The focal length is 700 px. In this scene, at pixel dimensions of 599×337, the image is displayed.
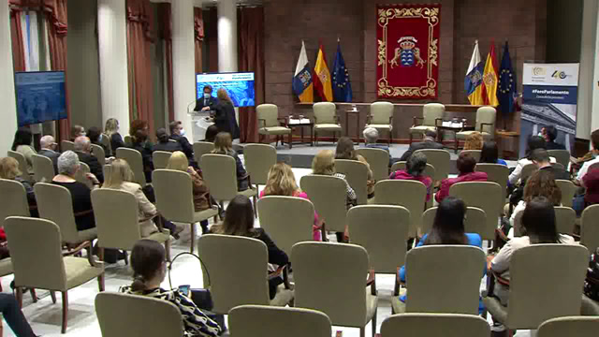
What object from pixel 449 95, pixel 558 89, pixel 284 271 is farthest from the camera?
pixel 449 95

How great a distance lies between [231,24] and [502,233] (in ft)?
34.3

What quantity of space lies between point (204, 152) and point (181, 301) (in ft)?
19.3

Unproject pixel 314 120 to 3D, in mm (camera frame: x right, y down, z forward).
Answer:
(305, -953, 13836)

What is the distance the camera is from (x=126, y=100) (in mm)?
11945

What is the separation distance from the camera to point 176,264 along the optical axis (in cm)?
646

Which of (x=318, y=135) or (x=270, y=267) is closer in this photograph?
(x=270, y=267)

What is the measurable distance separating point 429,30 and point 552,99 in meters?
3.42

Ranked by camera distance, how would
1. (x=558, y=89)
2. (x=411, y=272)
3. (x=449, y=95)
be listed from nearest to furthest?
(x=411, y=272)
(x=558, y=89)
(x=449, y=95)

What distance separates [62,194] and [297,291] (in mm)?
2496

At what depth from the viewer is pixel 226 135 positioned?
7.69 m

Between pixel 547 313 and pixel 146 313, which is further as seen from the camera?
pixel 547 313

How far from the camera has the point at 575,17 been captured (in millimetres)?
13281

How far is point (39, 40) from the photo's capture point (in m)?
10.7

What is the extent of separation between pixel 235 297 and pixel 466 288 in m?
1.33

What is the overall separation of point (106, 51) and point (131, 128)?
3.01 m

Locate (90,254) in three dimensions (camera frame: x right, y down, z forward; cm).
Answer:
(-152, 62, 507)

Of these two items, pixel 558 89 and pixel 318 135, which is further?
pixel 318 135

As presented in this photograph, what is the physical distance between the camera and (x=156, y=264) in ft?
10.7

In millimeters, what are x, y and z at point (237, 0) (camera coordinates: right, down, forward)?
(-1338, -3612, 15047)

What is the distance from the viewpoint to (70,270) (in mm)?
4910

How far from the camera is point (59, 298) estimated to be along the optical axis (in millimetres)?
5566

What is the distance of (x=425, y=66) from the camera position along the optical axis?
14.2 m
